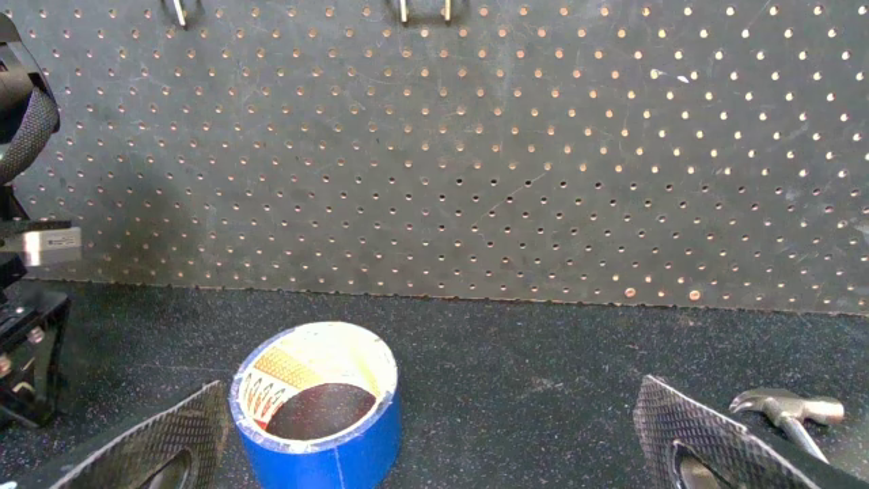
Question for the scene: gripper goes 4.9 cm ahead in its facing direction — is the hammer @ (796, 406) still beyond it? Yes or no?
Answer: yes
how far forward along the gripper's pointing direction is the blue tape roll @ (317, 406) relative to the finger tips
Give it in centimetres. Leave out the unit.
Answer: 12.9
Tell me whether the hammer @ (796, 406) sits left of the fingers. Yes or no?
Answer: no
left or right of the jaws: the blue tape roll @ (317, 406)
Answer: left
